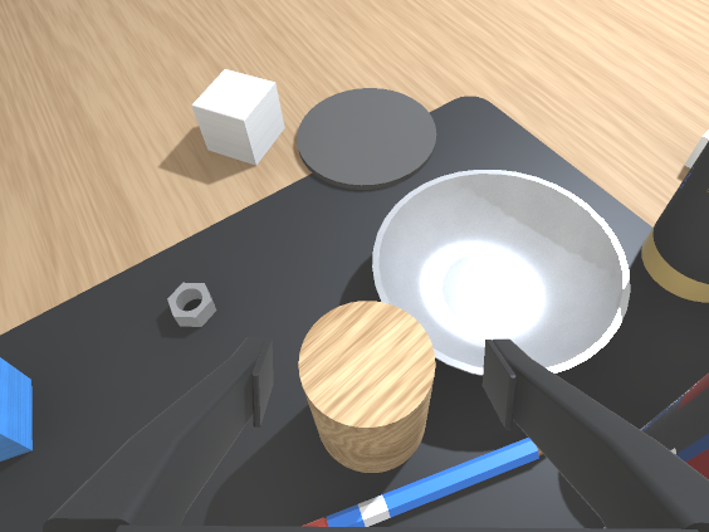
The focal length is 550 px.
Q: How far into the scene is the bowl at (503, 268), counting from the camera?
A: The z-distance from the camera to the bowl at (503, 268) is 274 mm.
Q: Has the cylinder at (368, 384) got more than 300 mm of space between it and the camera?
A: no
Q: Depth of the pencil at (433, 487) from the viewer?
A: From where the picture was taken, the pencil at (433, 487) is about 214 mm away.
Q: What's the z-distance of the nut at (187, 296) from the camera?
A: Measured from the camera, the nut at (187, 296) is 274 mm away.
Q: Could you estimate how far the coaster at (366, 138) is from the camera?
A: The depth of the coaster at (366, 138) is 331 mm.
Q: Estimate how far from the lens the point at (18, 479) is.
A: The point at (18, 479) sits 232 mm from the camera.
